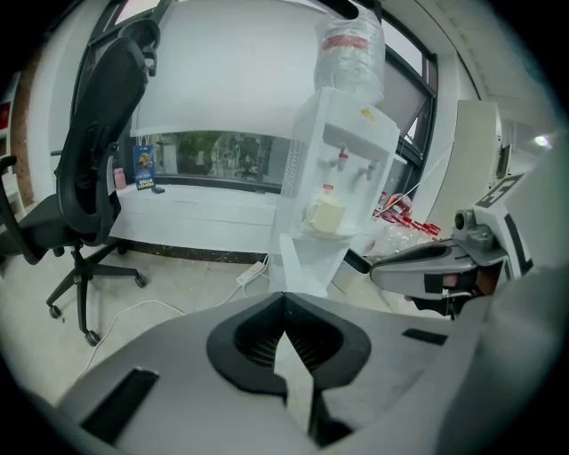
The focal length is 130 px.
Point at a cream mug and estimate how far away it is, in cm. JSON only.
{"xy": [324, 213], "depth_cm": 35.9}
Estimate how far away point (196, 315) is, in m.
0.065
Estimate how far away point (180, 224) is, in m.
0.626
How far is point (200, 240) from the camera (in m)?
0.692
